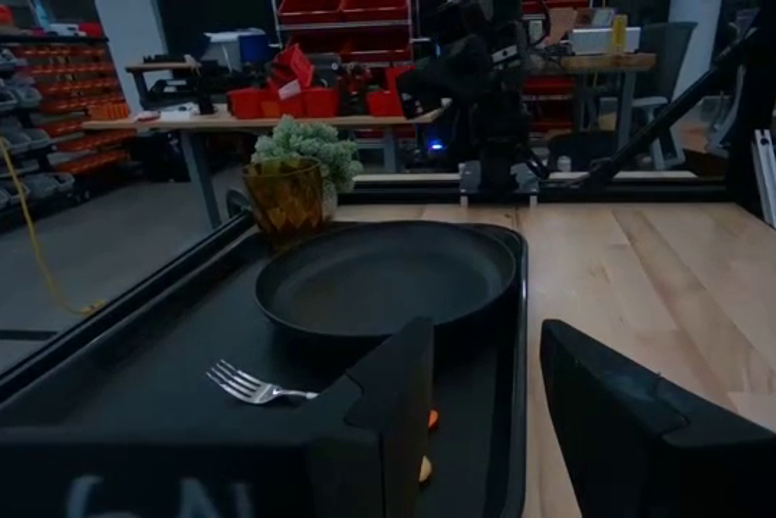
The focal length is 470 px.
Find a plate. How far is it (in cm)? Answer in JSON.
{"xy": [385, 274], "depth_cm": 51.3}
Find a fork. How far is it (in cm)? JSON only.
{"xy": [256, 387], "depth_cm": 35.1}
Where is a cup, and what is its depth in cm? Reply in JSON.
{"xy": [285, 194], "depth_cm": 54.5}
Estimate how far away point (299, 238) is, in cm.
57.2
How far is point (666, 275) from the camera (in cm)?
49.7
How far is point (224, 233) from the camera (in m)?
0.612
